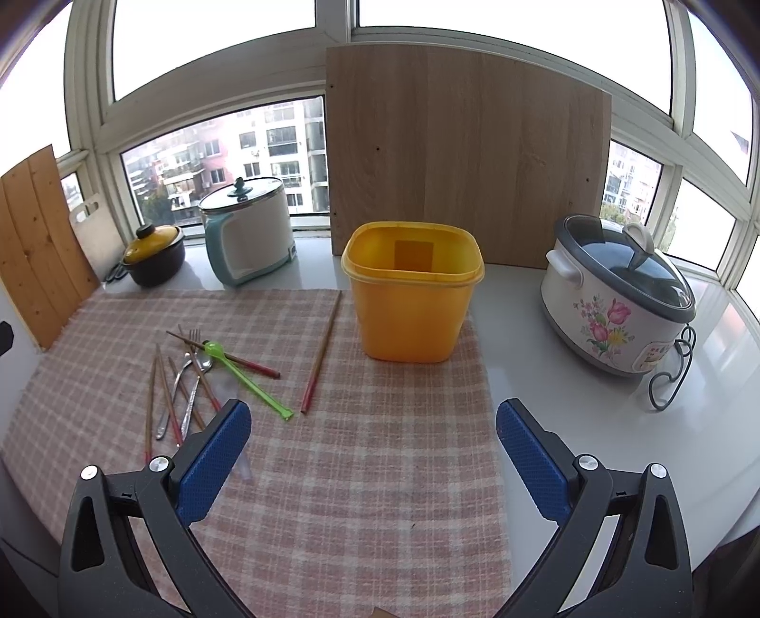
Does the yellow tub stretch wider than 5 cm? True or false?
True.
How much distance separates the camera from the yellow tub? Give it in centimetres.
Approximately 26.2 cm.
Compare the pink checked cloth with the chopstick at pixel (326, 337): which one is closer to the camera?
The pink checked cloth.
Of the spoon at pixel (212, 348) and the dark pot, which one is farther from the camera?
The dark pot.
